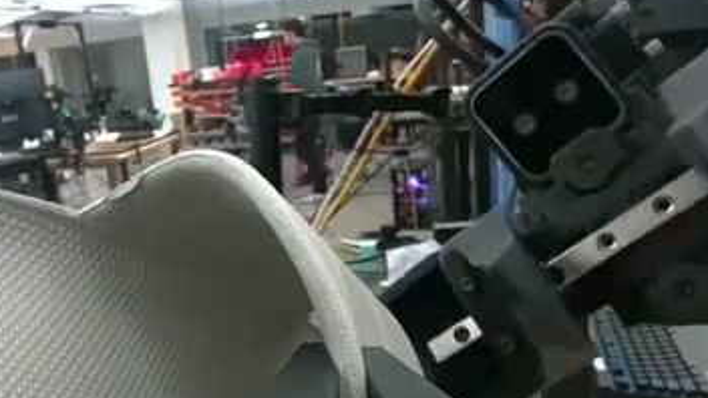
Q: What distance separates the point at (186, 45) from the camera? Use millimetres. Tell me briefly.
A: I'd estimate 5423 millimetres.
Q: I want the one farther from the camera, the point at (236, 394) or the point at (346, 294). Tell me briefly.
A: The point at (236, 394), by depth.
Q: How much more remote from the camera is the point at (31, 230) than the point at (419, 378)? Use millimetres. Tell me briefly.
A: 49 millimetres.
Q: What's the depth of the point at (147, 53) in this frame? Use millimetres. Tell me briefly.
A: Estimated at 5355 millimetres.
